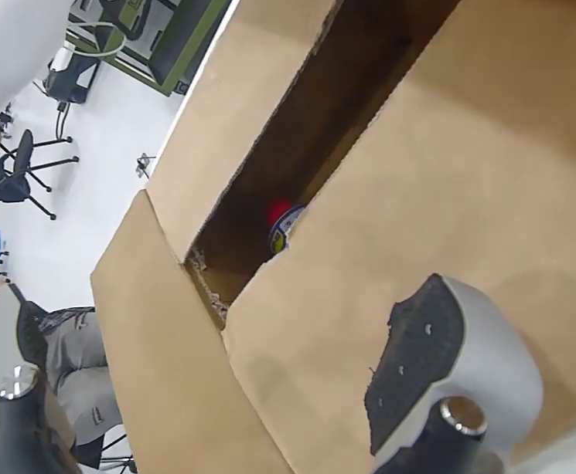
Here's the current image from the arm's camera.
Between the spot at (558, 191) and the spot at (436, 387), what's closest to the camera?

the spot at (436, 387)

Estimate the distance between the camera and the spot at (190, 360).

0.225 meters

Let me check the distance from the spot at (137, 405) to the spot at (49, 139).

3.772 meters

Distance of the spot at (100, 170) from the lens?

2.462 meters

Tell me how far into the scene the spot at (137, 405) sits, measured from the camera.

0.248 meters

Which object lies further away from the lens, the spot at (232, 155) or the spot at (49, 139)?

the spot at (49, 139)

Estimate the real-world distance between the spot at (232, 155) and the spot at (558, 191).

0.175 meters

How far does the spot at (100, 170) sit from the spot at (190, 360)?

2.631 meters

